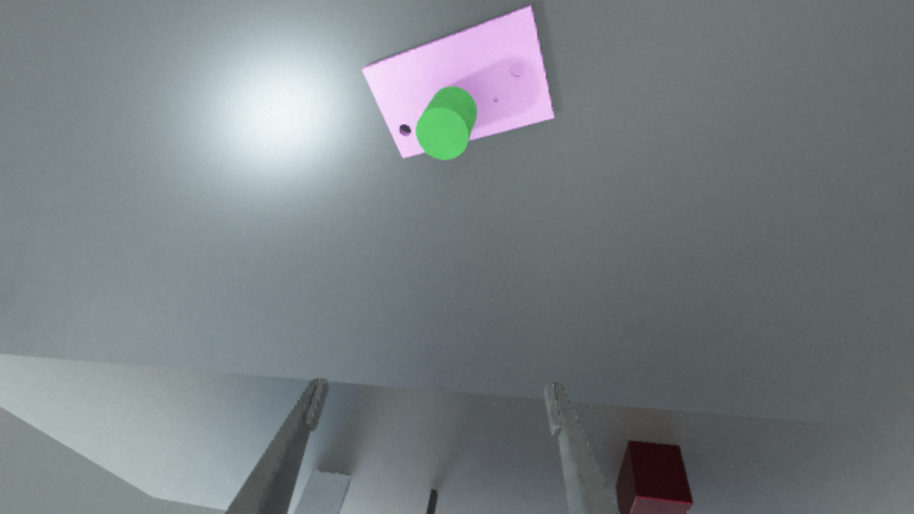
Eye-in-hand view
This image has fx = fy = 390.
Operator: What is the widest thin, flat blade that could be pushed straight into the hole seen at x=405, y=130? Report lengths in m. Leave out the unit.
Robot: 0.012
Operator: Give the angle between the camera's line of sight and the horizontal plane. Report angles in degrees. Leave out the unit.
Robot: 48
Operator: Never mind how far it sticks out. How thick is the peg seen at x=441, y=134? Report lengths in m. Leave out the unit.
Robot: 0.043
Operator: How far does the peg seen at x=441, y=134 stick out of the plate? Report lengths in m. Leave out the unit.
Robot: 0.049
